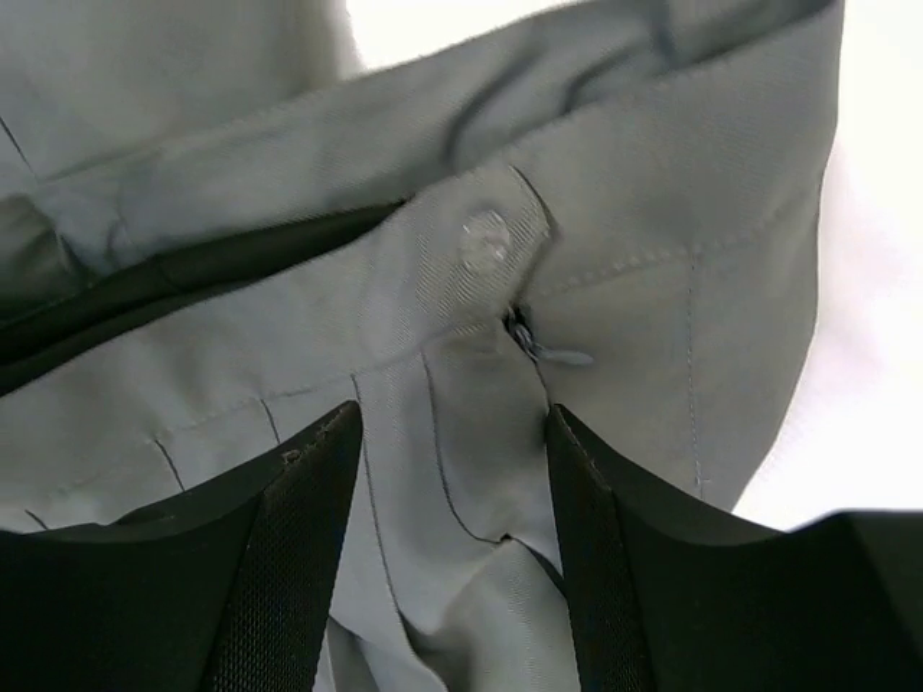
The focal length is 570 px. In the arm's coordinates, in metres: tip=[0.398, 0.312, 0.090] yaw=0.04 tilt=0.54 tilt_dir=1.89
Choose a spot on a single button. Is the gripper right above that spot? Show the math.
Single button: pixel (483, 237)
Going straight down, the gripper lands at: (462, 392)
Offset right in the image: about 0.007 m
Offset up in the image: about 0.045 m
Image right, in the arm's axes = (cos(yaw), sin(yaw)) = (cos(0.04), sin(0.04)) = (0.999, 0.040)
Image up, in the arm's axes = (-sin(yaw), cos(yaw)) = (-0.040, 0.999)
Move = offset right * image right + offset up * image up = 0.007 * (0.999, 0.040) + 0.045 * (-0.040, 0.999) = (0.005, 0.045) m
Target = tip + move = (0.398, 0.312) + (0.005, 0.045) = (0.403, 0.357) m
Length of the move = sqrt(0.005^2 + 0.045^2) = 0.045 m
Lined up (within 0.02 m)? 0.045 >= 0.02, so no
